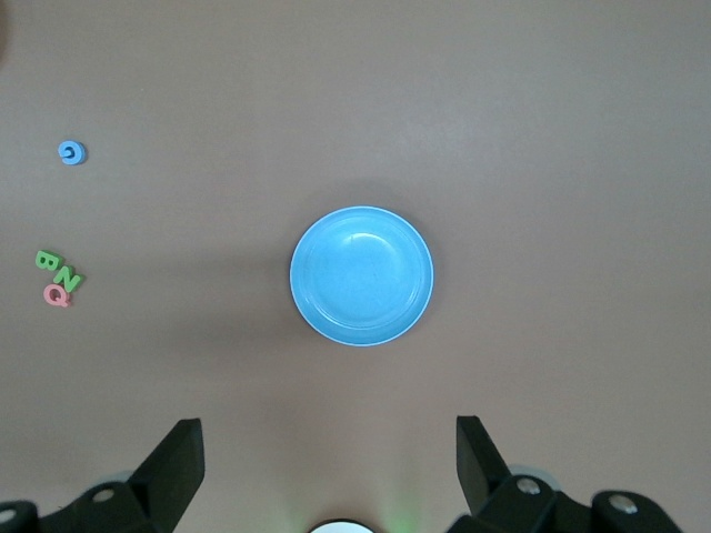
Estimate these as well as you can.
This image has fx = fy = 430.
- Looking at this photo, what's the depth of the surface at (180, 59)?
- About 0.567 metres
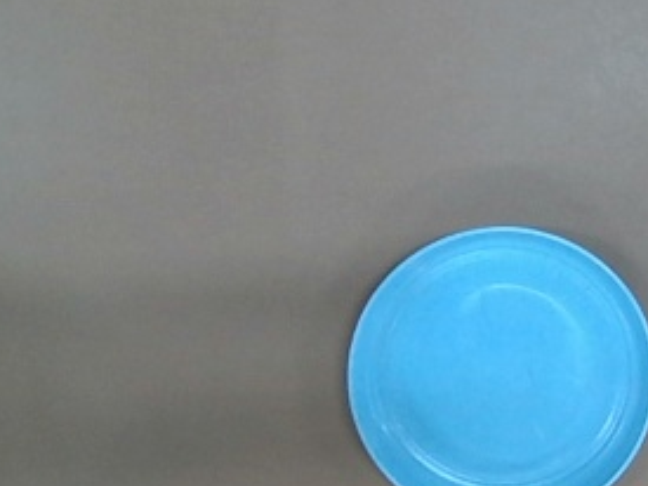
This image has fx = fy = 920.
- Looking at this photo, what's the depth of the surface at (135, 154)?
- About 0.628 metres
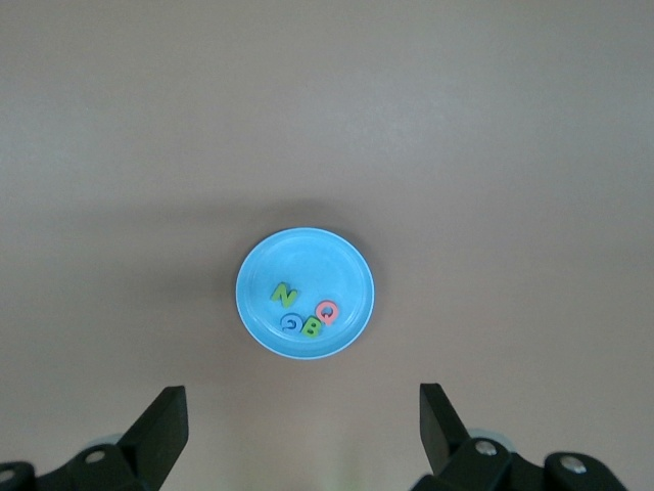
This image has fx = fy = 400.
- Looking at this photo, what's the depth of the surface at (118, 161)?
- About 0.545 metres
